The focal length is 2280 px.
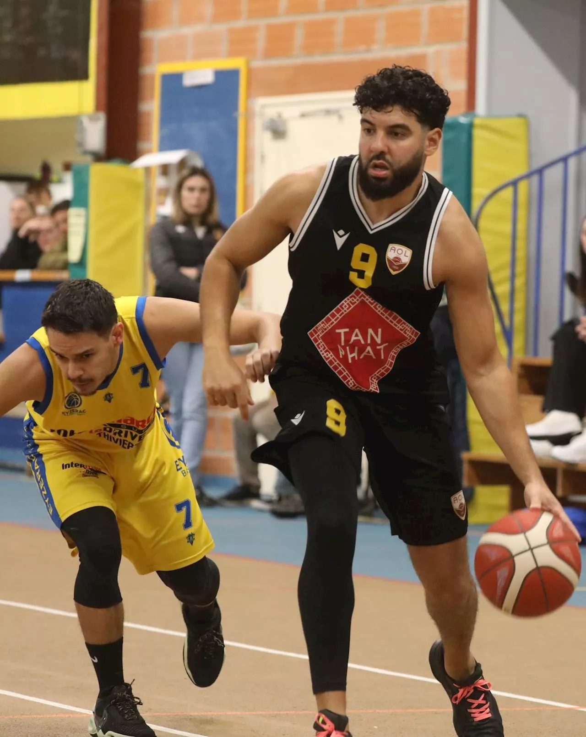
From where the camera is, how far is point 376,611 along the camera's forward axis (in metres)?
10.2

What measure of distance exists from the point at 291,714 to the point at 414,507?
4.67 ft

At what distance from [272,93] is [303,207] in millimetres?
11468

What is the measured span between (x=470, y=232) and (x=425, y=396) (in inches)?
18.5

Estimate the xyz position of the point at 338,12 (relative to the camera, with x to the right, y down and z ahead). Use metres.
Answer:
(0.34, -2.62, 16.80)

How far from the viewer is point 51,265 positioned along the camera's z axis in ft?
61.5

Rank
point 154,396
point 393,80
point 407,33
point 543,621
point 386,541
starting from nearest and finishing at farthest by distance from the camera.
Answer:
point 393,80 < point 154,396 < point 543,621 < point 386,541 < point 407,33

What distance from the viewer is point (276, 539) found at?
13.7 m

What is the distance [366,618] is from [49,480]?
3333mm

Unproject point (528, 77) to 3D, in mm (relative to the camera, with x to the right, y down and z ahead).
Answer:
(1599, -1976, 15472)

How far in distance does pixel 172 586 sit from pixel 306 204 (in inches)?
74.8

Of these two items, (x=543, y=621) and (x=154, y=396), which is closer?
(x=154, y=396)

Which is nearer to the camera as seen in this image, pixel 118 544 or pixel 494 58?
pixel 118 544

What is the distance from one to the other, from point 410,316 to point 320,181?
0.43m

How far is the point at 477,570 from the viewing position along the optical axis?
6.01 m

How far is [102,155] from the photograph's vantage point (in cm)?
1916

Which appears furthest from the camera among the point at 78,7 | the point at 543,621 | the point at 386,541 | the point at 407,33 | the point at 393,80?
the point at 78,7

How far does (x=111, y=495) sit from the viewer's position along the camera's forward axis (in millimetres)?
7055

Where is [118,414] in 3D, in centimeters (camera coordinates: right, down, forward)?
(-53, 14, 696)

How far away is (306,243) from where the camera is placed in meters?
6.01

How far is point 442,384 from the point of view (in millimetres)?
6227

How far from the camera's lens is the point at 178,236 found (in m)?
15.2

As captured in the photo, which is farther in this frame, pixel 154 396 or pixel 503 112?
pixel 503 112
